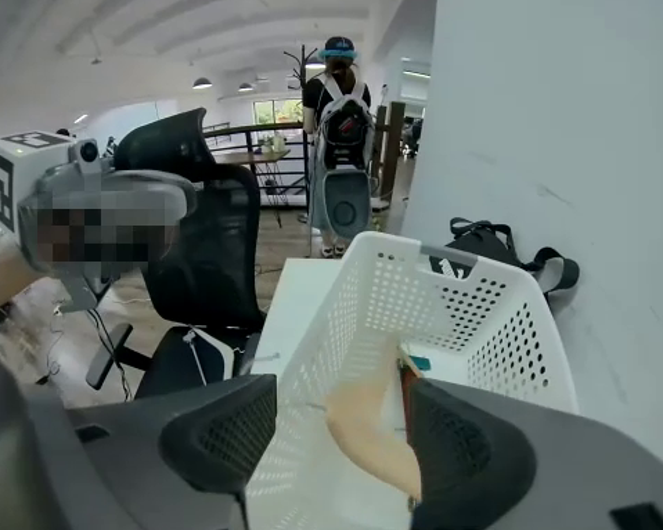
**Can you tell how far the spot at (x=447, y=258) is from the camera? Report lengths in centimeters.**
It's roughly 26.4 cm from the lens.

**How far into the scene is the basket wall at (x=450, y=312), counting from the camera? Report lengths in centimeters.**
Roughly 30.7 cm from the viewpoint.

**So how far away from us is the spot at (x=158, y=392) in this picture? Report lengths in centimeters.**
Close to 52.7 cm.

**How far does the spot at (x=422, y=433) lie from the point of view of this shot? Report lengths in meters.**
I'd estimate 0.071 m.

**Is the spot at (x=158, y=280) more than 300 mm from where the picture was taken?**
Yes

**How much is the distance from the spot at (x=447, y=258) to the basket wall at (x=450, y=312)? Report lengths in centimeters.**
10.2 cm or so.

